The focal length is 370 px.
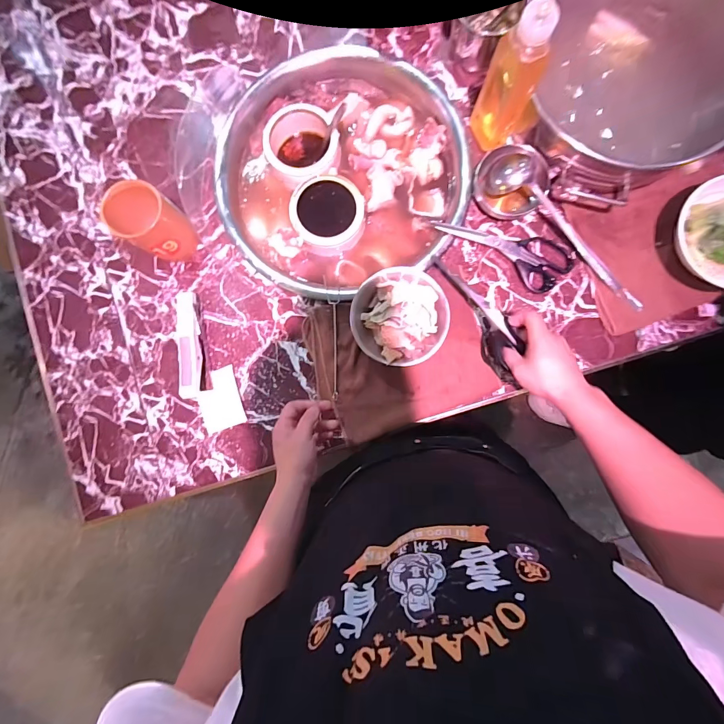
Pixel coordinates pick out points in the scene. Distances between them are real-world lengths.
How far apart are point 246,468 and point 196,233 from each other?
415 millimetres

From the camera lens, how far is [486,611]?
0.721 feet

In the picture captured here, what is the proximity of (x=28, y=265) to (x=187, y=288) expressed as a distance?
11.44 inches

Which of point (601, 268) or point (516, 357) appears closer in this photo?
point (516, 357)

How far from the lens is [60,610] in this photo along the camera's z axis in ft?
4.603

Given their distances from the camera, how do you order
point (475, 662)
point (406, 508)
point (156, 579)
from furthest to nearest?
point (156, 579) → point (406, 508) → point (475, 662)

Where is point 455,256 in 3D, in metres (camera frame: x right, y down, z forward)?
(0.159, -0.180, 0.624)

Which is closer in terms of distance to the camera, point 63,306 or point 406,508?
point 406,508

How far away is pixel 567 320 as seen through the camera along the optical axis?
2.017 feet

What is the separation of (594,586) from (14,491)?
2037mm

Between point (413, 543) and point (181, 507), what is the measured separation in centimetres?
138.0

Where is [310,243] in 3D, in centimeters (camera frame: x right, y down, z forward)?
(-9.0, -20.7, 64.1)

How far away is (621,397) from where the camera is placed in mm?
1316

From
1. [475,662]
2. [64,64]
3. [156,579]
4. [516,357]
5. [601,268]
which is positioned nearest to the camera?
[475,662]

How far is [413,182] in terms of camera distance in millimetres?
671

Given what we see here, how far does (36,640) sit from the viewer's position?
1.401m

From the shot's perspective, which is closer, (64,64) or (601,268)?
(601,268)

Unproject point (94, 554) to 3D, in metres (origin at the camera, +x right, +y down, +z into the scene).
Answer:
(-1.077, 0.776, 1.475)

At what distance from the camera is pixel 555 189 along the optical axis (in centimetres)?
61.9

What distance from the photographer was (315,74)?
647mm

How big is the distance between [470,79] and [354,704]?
2.757 ft

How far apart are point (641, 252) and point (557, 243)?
0.499ft

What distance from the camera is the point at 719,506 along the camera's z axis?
1.132 feet
